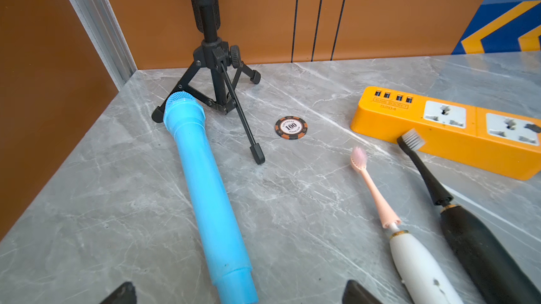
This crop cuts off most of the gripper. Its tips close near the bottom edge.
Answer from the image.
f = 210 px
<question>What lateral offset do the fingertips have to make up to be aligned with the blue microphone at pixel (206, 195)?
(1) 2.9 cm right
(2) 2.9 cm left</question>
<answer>(2)</answer>
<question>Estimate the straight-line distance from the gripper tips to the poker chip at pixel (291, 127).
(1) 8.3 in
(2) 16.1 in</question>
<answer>(1)</answer>
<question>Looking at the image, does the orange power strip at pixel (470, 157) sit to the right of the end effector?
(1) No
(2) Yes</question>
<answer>(2)</answer>
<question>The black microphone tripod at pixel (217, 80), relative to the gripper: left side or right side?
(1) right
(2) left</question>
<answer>(2)</answer>
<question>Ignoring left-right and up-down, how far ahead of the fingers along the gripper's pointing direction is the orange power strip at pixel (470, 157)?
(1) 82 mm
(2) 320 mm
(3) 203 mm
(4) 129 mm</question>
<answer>(4)</answer>
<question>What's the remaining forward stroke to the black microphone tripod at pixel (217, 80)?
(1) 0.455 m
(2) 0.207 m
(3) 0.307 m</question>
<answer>(2)</answer>
